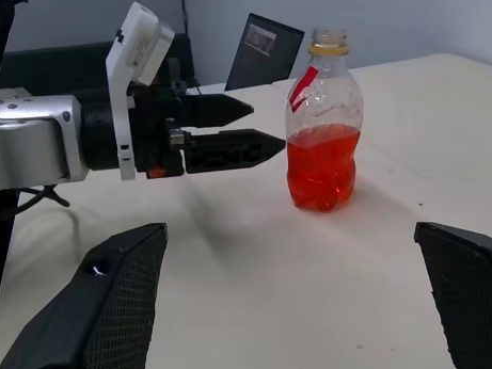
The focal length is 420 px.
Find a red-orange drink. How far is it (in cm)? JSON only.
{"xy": [321, 171], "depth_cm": 34.8}
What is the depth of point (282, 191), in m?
0.405
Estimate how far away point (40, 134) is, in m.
0.269
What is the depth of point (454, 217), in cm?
35.7
